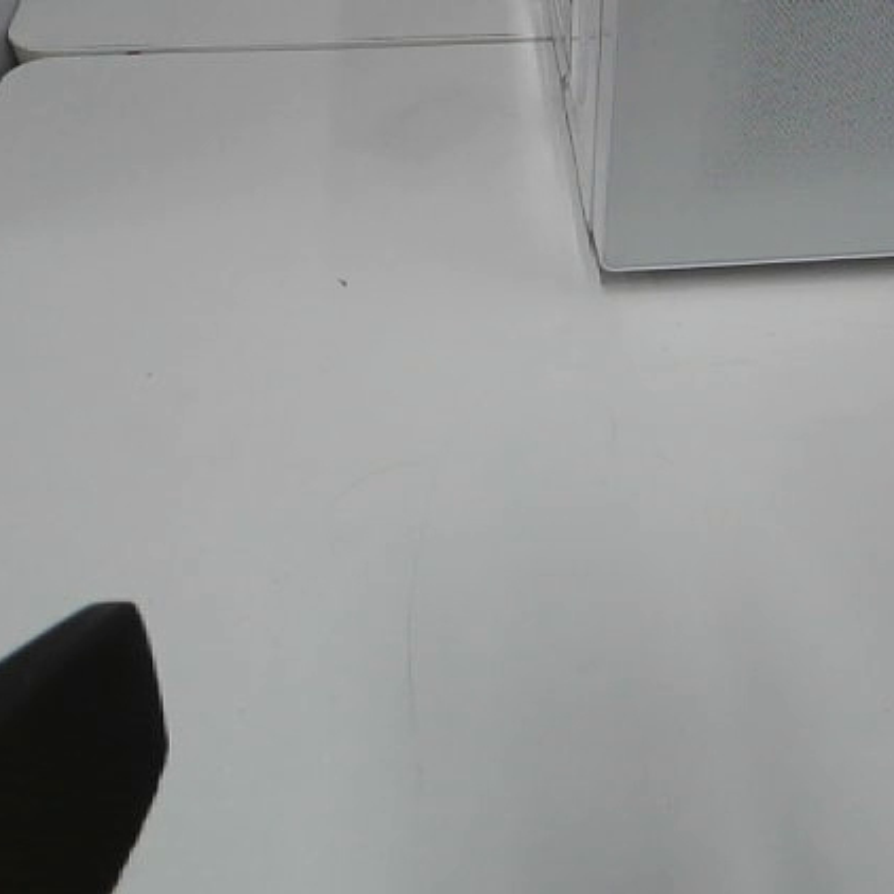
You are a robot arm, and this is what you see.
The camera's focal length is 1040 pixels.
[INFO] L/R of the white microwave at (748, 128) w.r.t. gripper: right
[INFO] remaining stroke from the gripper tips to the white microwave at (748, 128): 40.5 centimeters
